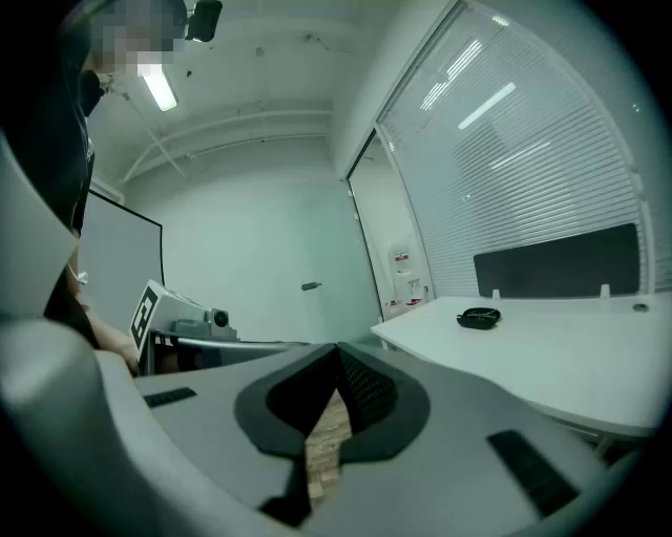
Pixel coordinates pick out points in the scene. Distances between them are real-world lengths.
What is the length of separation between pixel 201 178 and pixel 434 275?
111.93 inches

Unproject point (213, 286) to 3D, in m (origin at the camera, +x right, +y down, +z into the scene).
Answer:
(-1.324, 0.201, 1.465)

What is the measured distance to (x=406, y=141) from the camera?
0.917 m

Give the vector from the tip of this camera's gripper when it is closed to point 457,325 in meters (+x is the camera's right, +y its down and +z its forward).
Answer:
(0.500, 0.180, 0.422)

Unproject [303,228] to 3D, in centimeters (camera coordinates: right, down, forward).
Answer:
(-36.2, -46.2, 175.9)

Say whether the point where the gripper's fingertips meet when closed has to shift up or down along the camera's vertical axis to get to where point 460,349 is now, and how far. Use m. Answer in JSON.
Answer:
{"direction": "down", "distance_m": 0.201}

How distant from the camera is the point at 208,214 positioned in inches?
60.64

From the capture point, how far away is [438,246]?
36.36 inches

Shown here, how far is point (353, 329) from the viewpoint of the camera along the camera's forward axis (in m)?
1.712

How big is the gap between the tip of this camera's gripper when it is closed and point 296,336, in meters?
1.671

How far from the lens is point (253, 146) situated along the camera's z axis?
1.790 meters

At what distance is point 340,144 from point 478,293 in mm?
2214

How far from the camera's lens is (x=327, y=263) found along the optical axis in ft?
5.766

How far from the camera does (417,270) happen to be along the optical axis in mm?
1990

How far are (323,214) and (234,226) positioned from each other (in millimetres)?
1050

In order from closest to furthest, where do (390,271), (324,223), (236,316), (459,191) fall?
(459,191) < (236,316) < (324,223) < (390,271)

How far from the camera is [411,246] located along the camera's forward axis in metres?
2.069

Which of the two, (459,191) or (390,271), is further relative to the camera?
(390,271)

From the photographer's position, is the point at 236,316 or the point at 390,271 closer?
the point at 236,316

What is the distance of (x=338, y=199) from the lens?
74.87 inches

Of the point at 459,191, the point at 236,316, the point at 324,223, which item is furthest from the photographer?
the point at 324,223

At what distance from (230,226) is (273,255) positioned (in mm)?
633

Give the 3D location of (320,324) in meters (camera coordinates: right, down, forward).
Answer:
(-0.161, 0.610, 1.650)

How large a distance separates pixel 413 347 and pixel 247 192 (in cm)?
216.3

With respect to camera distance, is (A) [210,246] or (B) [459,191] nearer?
(B) [459,191]

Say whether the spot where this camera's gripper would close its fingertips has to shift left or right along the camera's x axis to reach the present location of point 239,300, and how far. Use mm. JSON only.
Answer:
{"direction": "left", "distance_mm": 1007}

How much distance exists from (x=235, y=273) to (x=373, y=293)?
1564 millimetres
